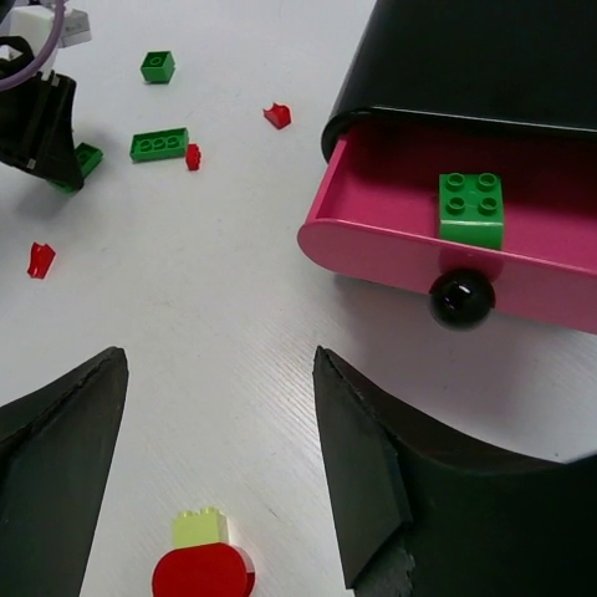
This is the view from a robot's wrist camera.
The arm must reach the green brick located at 470,198, starting from the small red lego located at 42,254; which direction across the image is that, right or left? Format: JSON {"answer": "right"}
Turn this photo 90° to the right: does the green brick located at 470,198 end up above or below the small red lego located at 42,254? Format: JSON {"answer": "below"}
Rebuilding this photo as paper cutout layers, should the green brick located at 470,198 be placed in front of the tiny red brick located at 194,154? Format: JSON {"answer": "yes"}
Which side of the frame should the arm head for if it wants to avoid the tiny red brick located at 194,154: left or right? Format: JSON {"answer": "right"}
